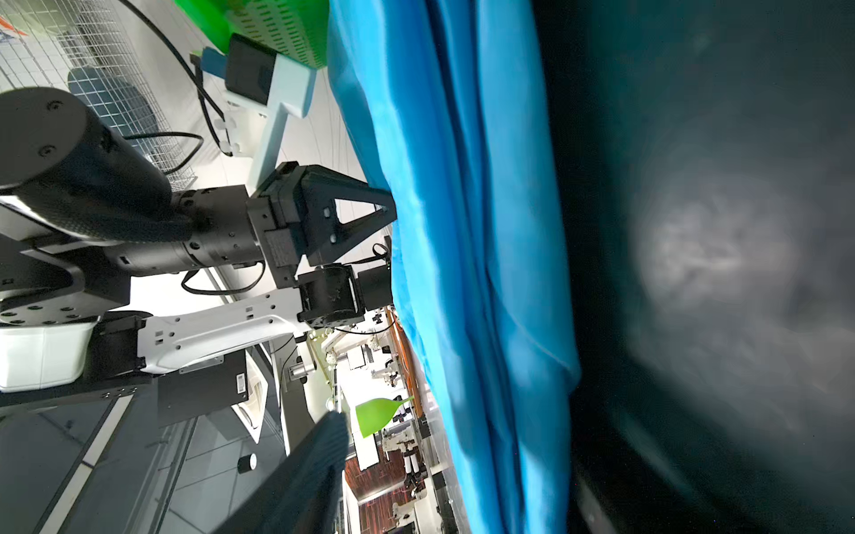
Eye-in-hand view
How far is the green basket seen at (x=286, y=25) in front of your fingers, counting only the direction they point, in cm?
16.4
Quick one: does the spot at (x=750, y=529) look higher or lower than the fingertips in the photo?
lower
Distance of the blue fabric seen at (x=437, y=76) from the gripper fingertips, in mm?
92
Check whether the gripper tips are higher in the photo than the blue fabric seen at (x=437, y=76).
no
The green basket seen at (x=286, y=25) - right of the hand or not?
no
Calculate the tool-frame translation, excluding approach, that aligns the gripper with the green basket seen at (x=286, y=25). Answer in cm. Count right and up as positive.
-9.6, 12.8
